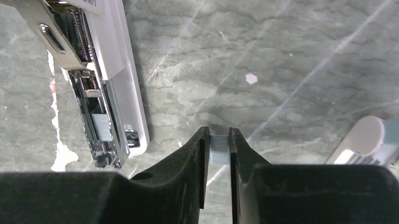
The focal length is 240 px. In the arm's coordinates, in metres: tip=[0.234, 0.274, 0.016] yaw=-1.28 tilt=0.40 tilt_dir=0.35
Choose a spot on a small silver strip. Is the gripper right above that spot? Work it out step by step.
Small silver strip: pixel (218, 153)
Going straight down, the gripper lands at: (220, 125)
Error right in the picture ~ -0.001 m
Error up in the picture ~ -0.022 m
Picture right, in the arm's axes = (cos(yaw), sin(yaw)) = (cos(-1.28), sin(-1.28)) = (0.287, -0.958)
Picture up, in the arm's axes = (-sin(yaw), cos(yaw)) = (0.958, 0.287)
Move = error right * picture right + error up * picture up = -0.001 * (0.287, -0.958) + (-0.022) * (0.958, 0.287) = (-0.021, -0.005) m
Goal = tip + move = (0.234, 0.274) + (-0.021, -0.005) = (0.213, 0.269) m
Length of the move = sqrt((-0.021)**2 + (-0.005)**2) = 0.022 m
Lined up (within 0.02 m)? 0.022 >= 0.02, so no
